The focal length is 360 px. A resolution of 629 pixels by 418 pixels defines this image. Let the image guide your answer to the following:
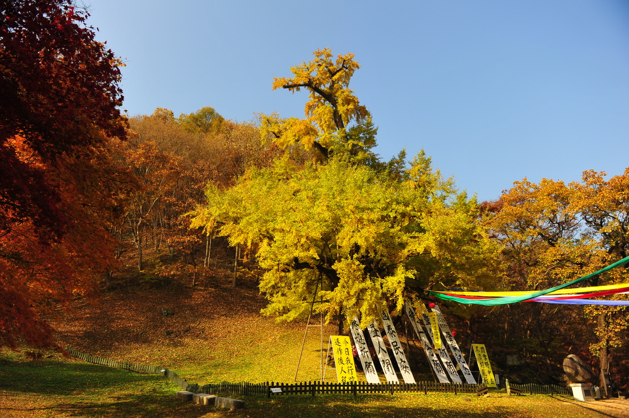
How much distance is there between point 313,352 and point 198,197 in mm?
15275

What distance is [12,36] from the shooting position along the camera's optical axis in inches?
206

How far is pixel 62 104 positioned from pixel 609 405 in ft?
57.8

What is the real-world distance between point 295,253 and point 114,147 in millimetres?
14998

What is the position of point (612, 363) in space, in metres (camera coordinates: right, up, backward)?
(14.10, -7.34, -17.25)

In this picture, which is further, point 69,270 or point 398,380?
point 398,380

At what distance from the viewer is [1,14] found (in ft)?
17.5

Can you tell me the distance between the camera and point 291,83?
74.9ft

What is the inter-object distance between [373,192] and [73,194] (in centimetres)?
896

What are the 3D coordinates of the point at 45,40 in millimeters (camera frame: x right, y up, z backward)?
(-4058, 2542, -5484)

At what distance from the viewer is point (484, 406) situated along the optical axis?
33.2 feet

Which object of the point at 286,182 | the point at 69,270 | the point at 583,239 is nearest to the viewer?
the point at 69,270

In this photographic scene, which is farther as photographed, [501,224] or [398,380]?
[501,224]

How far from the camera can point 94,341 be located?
16516 mm

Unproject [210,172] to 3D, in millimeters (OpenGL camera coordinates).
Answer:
(-7593, 2674, -26531)

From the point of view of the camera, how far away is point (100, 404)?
901 cm

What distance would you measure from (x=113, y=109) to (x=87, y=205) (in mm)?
2529

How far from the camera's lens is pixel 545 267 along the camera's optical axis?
15281mm

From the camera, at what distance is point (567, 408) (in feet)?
36.2

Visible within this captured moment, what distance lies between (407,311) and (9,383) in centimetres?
1302

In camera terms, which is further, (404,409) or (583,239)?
(583,239)

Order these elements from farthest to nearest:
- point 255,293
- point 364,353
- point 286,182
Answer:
1. point 255,293
2. point 286,182
3. point 364,353

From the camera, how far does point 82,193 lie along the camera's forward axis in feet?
23.6
